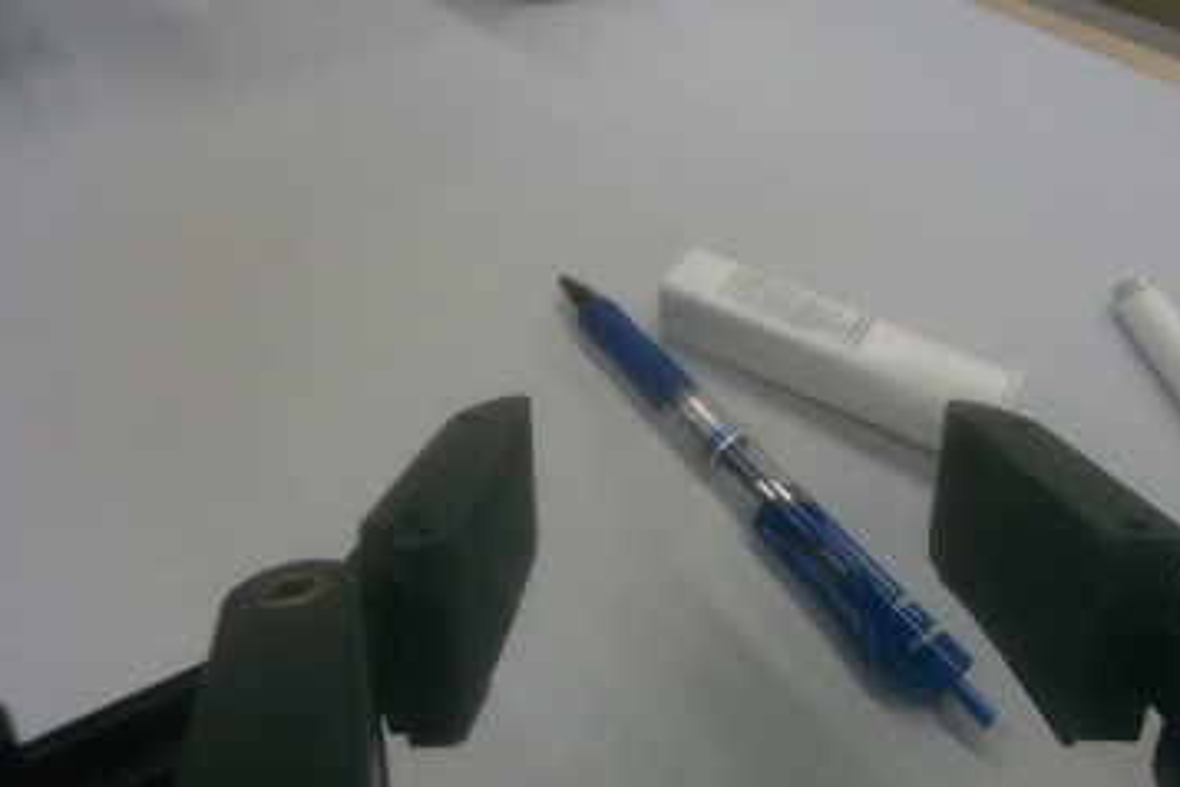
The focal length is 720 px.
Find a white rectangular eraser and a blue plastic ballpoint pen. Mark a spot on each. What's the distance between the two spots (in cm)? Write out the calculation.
White rectangular eraser: pixel (831, 345), depth ≈ 16.9 cm
Blue plastic ballpoint pen: pixel (765, 504), depth ≈ 15.5 cm
Difference across the image ≈ 3.9 cm
Depth difference = 16.9 − 15.5 = 1.4 cm
Total distance = √(difference across the image² + depth difference²) = √(3.9² + 1.4²) = 4.1 cm
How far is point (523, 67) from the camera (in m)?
0.298
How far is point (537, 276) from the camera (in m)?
0.212
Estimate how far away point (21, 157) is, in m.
0.234
